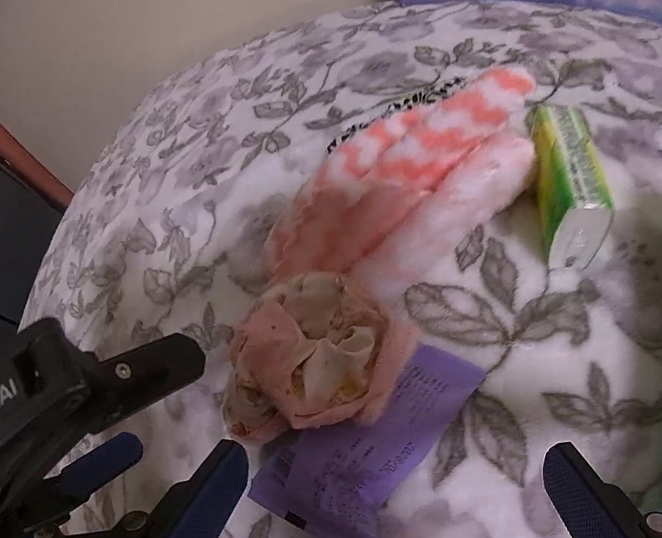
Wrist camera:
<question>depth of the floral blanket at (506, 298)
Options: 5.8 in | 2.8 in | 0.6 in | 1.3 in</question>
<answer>5.8 in</answer>
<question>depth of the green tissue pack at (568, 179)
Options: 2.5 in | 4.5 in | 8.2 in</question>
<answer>4.5 in</answer>
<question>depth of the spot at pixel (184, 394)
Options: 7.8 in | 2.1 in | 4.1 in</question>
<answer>7.8 in</answer>
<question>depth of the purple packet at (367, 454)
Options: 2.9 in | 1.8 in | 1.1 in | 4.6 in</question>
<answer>4.6 in</answer>
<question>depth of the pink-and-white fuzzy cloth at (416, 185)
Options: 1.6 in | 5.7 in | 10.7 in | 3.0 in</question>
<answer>5.7 in</answer>
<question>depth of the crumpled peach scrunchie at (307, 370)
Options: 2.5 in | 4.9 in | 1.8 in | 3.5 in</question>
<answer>4.9 in</answer>
